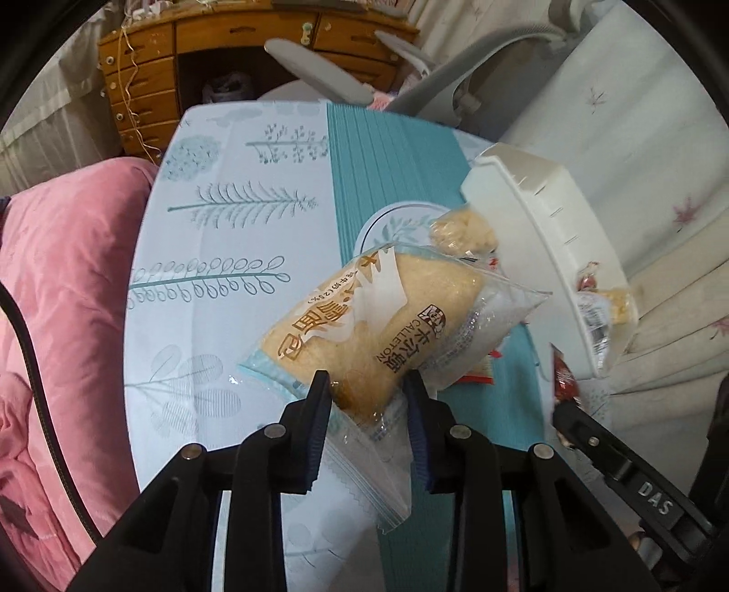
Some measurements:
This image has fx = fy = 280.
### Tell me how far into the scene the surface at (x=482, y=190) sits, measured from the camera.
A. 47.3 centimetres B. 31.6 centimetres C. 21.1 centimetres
B.

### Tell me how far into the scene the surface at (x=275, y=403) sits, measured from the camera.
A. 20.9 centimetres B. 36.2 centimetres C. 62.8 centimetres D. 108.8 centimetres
A.

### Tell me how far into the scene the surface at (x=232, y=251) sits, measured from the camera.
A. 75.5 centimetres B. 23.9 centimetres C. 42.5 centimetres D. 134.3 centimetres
B.

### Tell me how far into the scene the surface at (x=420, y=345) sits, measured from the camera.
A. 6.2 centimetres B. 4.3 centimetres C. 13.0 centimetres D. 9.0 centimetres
C.

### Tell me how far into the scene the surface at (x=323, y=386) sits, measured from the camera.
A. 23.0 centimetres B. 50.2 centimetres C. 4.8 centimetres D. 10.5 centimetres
D.

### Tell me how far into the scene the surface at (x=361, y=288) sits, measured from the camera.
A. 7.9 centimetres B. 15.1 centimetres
B.

